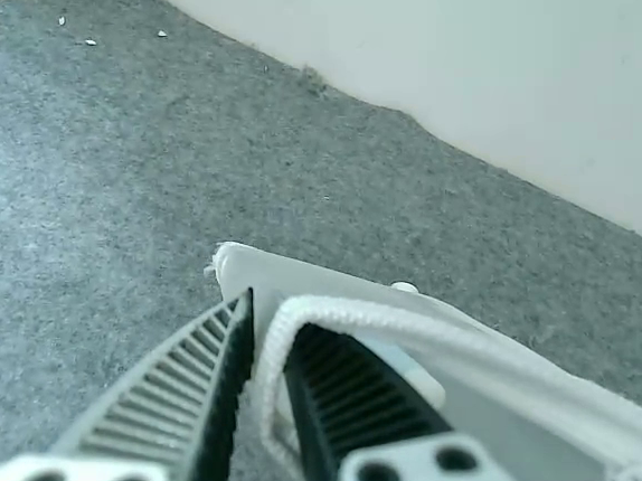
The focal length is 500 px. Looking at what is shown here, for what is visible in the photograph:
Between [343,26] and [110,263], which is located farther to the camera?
[343,26]

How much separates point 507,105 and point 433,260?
0.14 m

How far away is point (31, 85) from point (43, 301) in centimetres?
18.2

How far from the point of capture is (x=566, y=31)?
353 millimetres

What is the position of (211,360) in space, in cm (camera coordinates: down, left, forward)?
(2.5, 2.3, 10.4)

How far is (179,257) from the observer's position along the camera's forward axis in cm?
30.4

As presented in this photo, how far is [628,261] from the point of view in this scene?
378 mm

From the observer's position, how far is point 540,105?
0.38 metres

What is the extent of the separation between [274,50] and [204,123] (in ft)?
0.39

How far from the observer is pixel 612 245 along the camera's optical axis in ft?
1.26

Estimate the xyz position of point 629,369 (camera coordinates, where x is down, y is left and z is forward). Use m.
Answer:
(0.081, -0.194, 0.323)

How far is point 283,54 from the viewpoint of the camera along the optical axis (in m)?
0.44

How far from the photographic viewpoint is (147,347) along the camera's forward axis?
0.878ft

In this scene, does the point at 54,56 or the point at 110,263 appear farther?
the point at 54,56

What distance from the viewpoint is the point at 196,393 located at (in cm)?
9.4

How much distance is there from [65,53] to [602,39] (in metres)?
0.39
